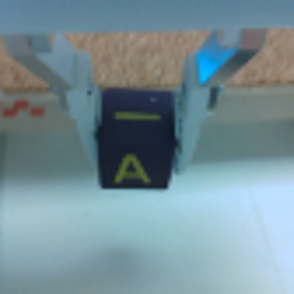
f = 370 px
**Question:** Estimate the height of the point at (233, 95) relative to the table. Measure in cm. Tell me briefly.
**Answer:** It's 9.9 centimetres up.

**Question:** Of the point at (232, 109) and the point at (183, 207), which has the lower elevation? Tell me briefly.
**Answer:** It's the point at (183, 207).

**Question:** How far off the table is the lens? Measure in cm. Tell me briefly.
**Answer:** It's 27.9 centimetres up.

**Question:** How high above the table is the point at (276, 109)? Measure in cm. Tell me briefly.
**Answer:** It's 8.3 centimetres up.

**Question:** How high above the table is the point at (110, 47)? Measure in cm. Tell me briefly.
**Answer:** Its height is 10.7 centimetres.

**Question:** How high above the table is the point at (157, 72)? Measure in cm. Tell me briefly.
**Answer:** Its height is 10.7 centimetres.

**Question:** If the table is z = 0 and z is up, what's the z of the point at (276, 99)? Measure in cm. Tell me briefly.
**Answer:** It's 9.5 centimetres up.

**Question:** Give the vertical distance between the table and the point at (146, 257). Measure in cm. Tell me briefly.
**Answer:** It's 0.0 centimetres up.

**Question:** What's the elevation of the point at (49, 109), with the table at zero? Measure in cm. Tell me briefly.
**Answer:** It's 9.5 centimetres up.

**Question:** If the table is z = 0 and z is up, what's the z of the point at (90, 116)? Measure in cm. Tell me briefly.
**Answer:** It's 15.2 centimetres up.

